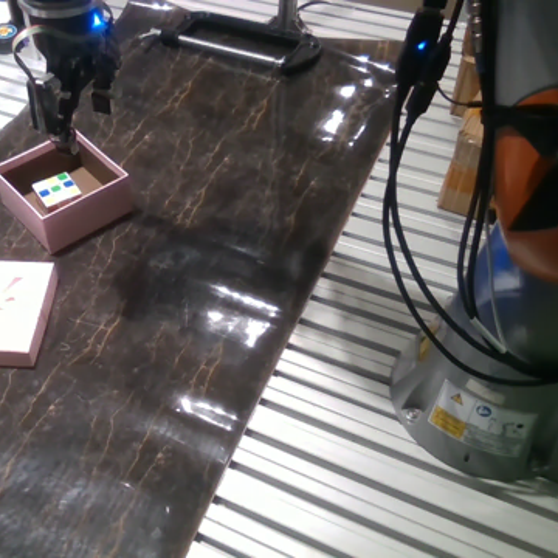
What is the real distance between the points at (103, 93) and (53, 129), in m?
0.115
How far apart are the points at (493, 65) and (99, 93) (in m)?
0.477
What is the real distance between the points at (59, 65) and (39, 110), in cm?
5.1
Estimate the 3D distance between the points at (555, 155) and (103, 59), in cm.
53.2
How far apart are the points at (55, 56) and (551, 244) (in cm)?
49.4
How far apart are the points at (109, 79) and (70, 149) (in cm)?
9.9
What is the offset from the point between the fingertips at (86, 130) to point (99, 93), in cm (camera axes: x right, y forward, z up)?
1.6, 0.6, 4.5
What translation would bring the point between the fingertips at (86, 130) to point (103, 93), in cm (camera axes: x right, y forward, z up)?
2.0, 0.4, 4.5
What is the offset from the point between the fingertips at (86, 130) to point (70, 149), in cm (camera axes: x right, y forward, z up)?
-1.2, -3.9, -2.9
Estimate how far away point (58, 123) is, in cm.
77.2
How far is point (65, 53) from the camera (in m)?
0.724
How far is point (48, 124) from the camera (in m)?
0.753
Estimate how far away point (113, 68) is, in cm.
83.5
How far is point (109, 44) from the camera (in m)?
0.808
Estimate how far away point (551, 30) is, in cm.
45.3
